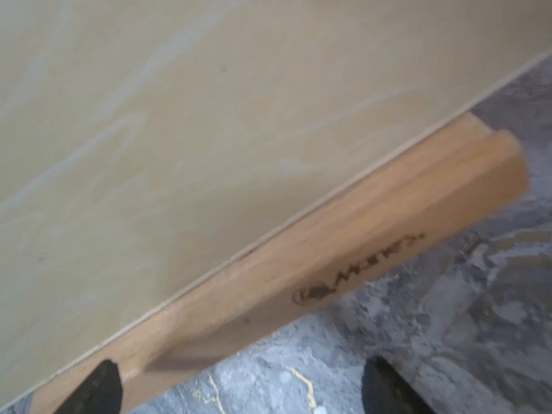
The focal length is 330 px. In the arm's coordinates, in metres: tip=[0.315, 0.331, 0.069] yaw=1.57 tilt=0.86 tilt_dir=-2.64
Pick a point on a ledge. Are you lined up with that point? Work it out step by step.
Ledge: pixel (329, 255)
Spot straight below the gripper: (309, 348)
Error right in the image ≈ 0.027 m
Error up in the image ≈ 0.031 m
Image right, in the arm's axes = (cos(yaw), sin(yaw)) = (cos(1.57), sin(1.57)) = (0.001, 1.000)
Image up, in the arm's axes = (-sin(yaw), cos(yaw)) = (-1.000, 0.001)
Move = error right * image right + error up * image up = 0.027 * (0.001, 1.000) + 0.031 * (-1.000, 0.001) = (-0.031, 0.027) m
New position = tip + move = (0.315, 0.331) + (-0.031, 0.027) = (0.284, 0.358) m
Length of the move = sqrt((-0.031)^2 + 0.027^2) = 0.041 m
Lined up (within 0.02 m)? 0.041 >= 0.02, so no
